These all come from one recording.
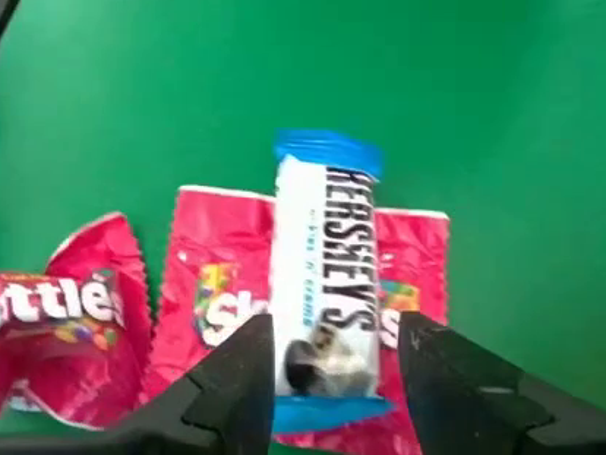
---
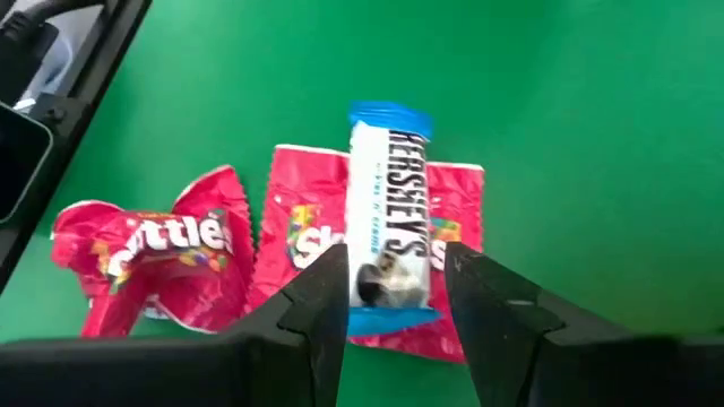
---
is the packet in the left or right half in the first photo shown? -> left
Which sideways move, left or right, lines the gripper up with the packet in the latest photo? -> left
